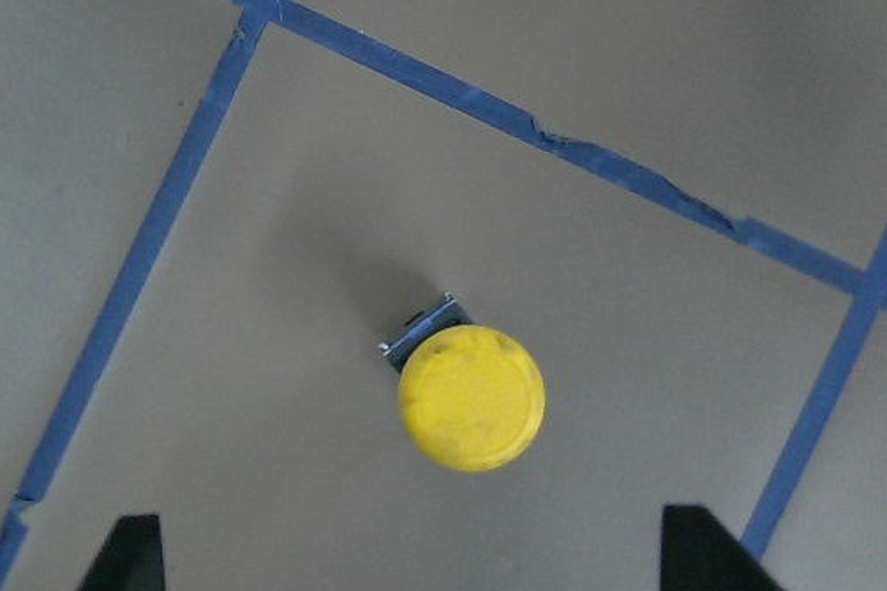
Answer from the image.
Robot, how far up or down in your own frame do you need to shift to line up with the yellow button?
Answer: Up: 1.3 centimeters.
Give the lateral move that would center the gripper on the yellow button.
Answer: Right: 2.1 centimeters.
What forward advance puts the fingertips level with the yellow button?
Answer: Approximately 5.4 centimeters.
